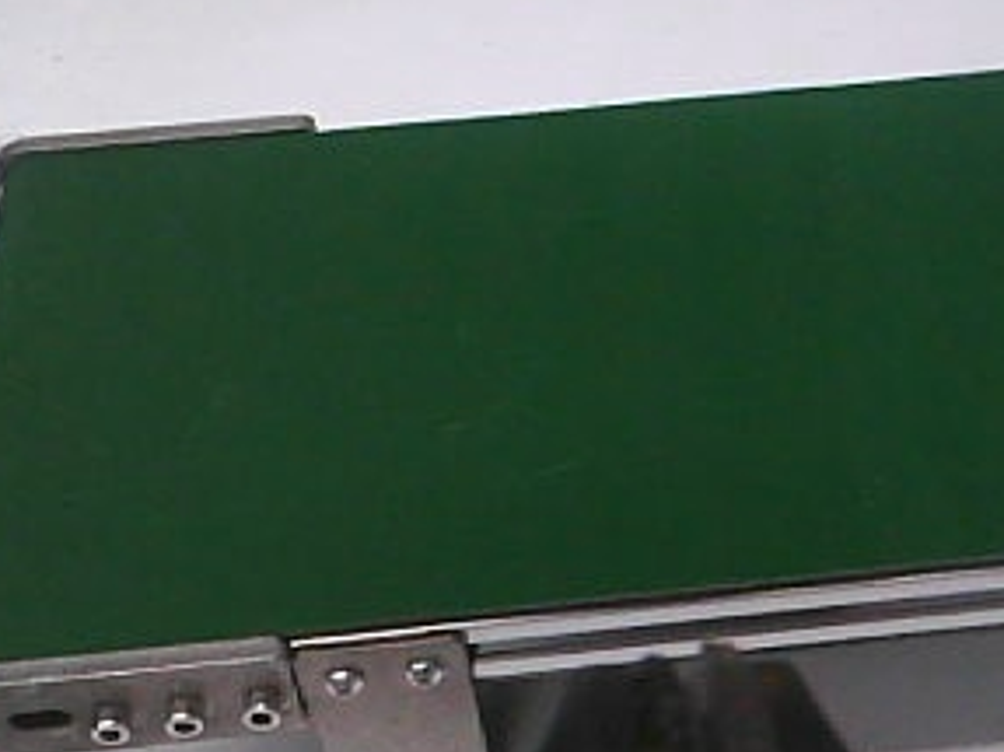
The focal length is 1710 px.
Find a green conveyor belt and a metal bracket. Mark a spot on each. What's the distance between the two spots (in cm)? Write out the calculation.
Green conveyor belt: at (564, 358), depth ~ 37.8 cm
Metal bracket: at (386, 697), depth ~ 34.3 cm
Difference in the image plane ~ 7.6 cm
Depth difference = 37.8 - 34.3 = 3.5 cm
Total distance = sqrt(difference in the image plane**2 + depth difference**2) = sqrt(7.6**2 + 3.5**2) = 8.4 cm
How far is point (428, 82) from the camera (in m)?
0.552
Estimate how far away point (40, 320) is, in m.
0.390
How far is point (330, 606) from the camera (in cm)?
33.5
